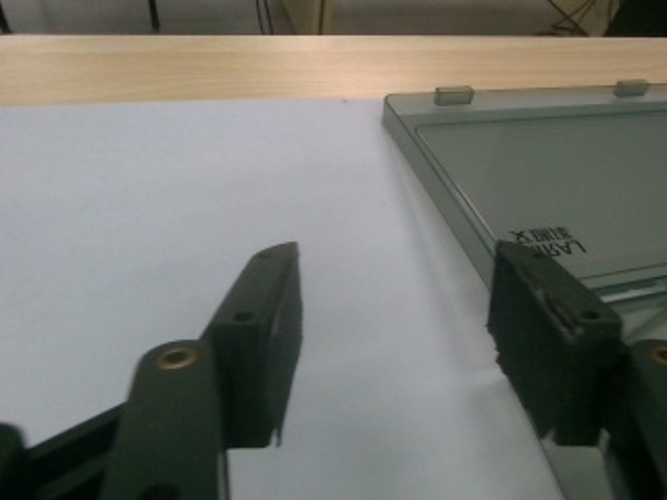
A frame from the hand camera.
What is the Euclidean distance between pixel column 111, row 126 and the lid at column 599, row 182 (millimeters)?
About 226 mm, straight-line.
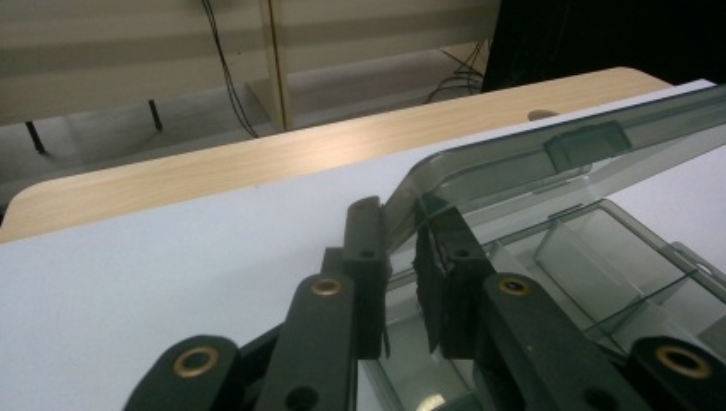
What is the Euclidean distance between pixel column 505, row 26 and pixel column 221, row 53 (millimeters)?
About 967 mm, straight-line.
